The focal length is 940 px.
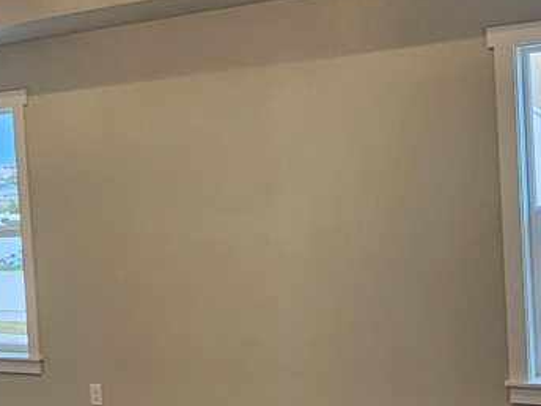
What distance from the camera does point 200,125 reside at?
4.42 m

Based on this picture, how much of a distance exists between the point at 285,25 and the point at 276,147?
53 cm

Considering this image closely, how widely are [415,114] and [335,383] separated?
4.03 ft

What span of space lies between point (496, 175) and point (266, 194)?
102 cm

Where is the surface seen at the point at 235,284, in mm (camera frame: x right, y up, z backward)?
(-171, -380, -4399)

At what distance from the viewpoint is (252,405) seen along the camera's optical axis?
4400 millimetres

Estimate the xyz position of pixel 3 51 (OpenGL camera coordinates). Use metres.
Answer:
(-1.41, 0.80, -4.86)

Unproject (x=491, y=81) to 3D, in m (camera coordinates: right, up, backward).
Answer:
(0.86, 0.48, -3.84)

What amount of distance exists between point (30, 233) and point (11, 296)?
0.45 metres

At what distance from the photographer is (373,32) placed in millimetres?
4036

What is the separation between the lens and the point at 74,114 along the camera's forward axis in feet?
15.4

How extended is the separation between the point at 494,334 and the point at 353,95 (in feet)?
3.77

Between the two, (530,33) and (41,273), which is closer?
(530,33)

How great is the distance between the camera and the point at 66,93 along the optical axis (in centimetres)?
471

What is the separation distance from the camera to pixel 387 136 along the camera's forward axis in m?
4.03

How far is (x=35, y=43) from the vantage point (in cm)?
477

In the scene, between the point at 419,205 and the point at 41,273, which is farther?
the point at 41,273

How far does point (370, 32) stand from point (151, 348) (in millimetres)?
1847

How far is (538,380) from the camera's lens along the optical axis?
12.7 ft

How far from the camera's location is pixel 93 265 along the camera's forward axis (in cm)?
472

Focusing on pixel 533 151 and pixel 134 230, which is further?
pixel 134 230
